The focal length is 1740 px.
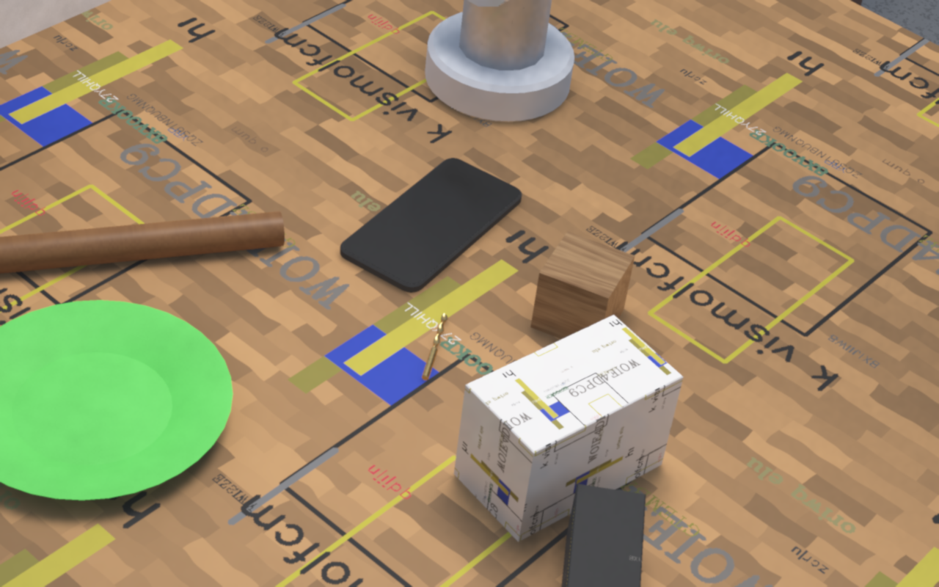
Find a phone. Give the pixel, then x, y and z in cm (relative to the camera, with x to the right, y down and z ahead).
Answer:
[430, 224], at (-2.8, -5.0, 126.6)

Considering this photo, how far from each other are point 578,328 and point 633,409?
0.146 meters

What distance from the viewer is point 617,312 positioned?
1.209m

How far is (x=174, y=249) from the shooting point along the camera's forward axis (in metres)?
1.210

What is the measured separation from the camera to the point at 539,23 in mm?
1357

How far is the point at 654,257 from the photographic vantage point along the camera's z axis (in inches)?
50.22

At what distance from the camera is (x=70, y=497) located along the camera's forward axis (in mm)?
1034

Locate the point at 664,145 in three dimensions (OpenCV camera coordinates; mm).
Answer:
(154, -117, 1379)

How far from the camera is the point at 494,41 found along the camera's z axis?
1358 mm

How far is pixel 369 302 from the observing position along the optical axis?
47.62 inches

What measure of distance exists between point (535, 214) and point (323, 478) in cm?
31.0

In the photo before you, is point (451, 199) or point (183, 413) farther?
point (451, 199)

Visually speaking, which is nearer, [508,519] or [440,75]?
[508,519]

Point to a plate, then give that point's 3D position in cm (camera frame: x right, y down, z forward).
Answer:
(106, 399), at (-23.2, 6.8, 111.2)

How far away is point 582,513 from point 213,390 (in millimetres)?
257

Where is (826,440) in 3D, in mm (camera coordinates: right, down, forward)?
(236, 97, 1151)

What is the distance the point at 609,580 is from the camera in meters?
0.985

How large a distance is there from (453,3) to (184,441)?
56.9 cm

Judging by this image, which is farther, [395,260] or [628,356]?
[395,260]
